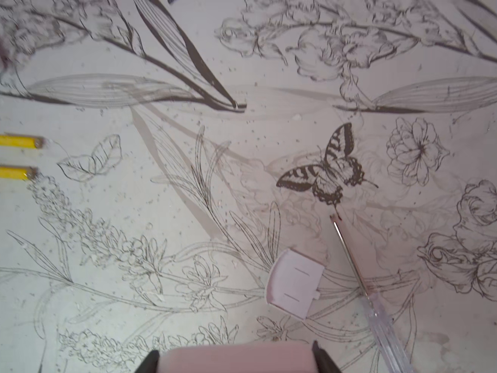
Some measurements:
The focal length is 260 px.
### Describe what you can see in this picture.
A screwdriver with a clear handle, a small white plastic piece and the ends of two yellow objects lie on a white surface printed with flowers, leaves and a butterfly, with part of the gripper at the bottom edge.

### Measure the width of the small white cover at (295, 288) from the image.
1.8 inches

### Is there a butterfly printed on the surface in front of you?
Yes, a butterfly is printed on the surface.

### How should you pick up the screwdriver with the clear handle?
Grip it by the handle.

